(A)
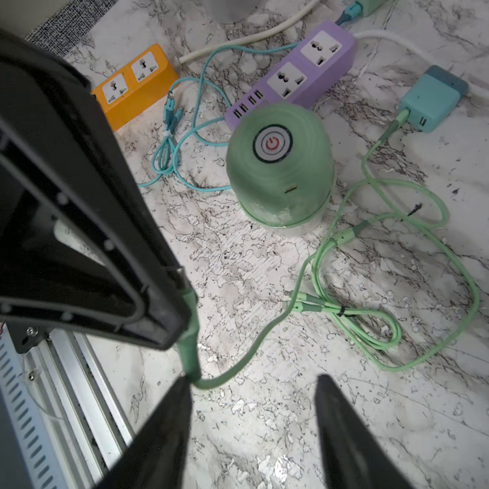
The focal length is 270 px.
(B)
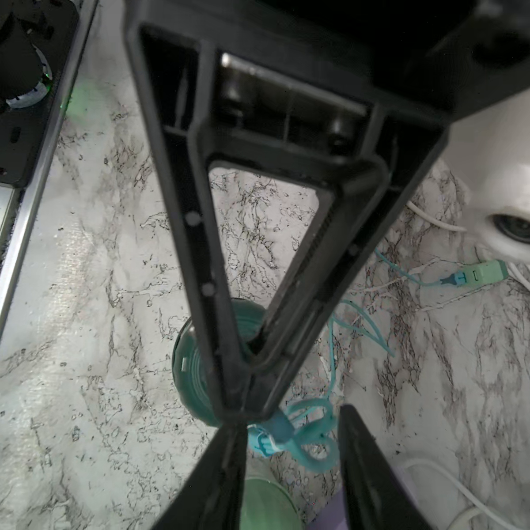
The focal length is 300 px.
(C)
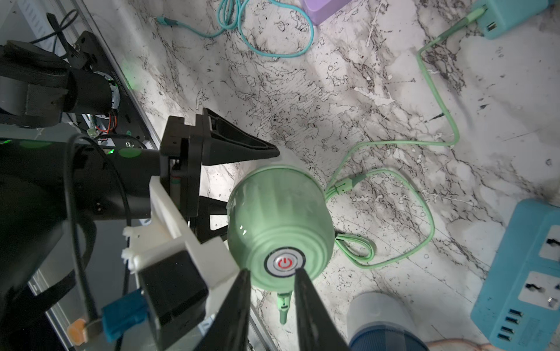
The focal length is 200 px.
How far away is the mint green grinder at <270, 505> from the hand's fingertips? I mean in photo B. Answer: 0.16 meters.
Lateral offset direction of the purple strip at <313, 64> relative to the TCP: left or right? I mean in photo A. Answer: Right.
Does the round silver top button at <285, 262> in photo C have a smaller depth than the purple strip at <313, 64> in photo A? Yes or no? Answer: Yes.
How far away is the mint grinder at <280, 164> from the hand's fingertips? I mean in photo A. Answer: 0.14 meters.
